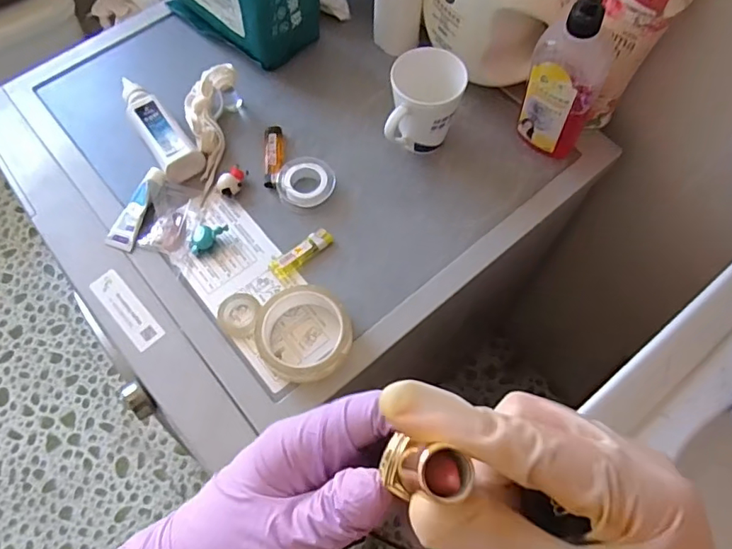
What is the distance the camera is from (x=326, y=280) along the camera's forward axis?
1.956ft

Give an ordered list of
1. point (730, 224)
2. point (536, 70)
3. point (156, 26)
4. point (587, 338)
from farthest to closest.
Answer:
point (587, 338)
point (156, 26)
point (730, 224)
point (536, 70)

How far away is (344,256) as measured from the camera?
1.996 feet

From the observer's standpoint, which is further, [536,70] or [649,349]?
[536,70]

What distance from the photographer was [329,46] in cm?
73.8

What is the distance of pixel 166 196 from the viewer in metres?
0.63

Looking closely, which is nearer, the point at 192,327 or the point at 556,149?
the point at 192,327

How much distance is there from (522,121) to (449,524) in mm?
572

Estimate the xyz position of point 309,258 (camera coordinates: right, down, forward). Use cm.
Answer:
(-6.3, -1.8, 60.2)

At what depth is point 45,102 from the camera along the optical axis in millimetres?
698

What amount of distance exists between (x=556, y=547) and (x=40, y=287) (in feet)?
5.41

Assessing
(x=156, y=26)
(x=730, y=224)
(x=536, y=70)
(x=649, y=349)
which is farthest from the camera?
(x=156, y=26)

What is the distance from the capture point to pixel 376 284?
1.960 ft

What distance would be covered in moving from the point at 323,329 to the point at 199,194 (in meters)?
0.23

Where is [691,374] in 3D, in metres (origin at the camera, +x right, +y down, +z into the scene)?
(0.309, 0.095, 0.509)

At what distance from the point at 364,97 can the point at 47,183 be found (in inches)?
16.16

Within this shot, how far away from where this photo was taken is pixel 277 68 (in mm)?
716

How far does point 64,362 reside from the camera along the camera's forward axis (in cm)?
141.8

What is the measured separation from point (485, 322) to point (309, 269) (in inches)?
24.79

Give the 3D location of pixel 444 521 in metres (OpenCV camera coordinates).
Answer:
(0.022, 0.070, 0.152)

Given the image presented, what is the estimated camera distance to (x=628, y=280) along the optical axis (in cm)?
85.3

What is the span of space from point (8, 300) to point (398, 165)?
4.414 ft

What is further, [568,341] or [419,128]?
[568,341]
